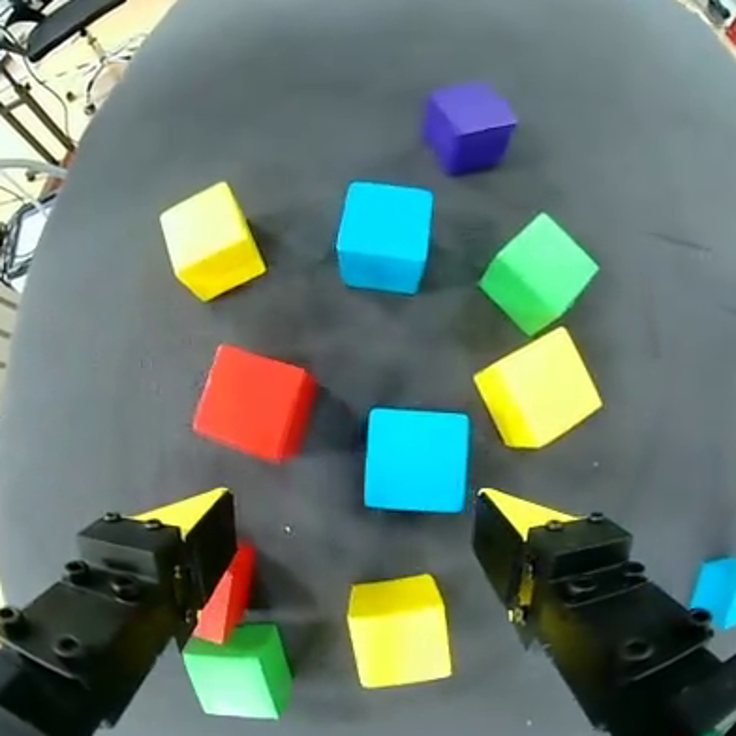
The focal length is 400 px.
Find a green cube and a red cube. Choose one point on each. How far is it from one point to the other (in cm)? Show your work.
Green cube: pixel (539, 273), depth ≈ 12.5 cm
Red cube: pixel (258, 402), depth ≈ 11.6 cm
Offset across the image ≈ 10.1 cm
Depth offset = 12.5 - 11.6 = 0.9 cm
Straight-line distance = sqrt(offset across the image^2 + depth offset^2) = sqrt(10.1^2 + 0.9^2) = 10.1 cm
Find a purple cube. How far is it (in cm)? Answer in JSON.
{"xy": [468, 126], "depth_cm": 14.0}
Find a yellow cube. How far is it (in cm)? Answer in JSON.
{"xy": [539, 389], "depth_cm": 11.5}
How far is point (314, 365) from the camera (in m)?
0.149
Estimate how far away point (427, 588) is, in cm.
11.7
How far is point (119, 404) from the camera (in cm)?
14.7
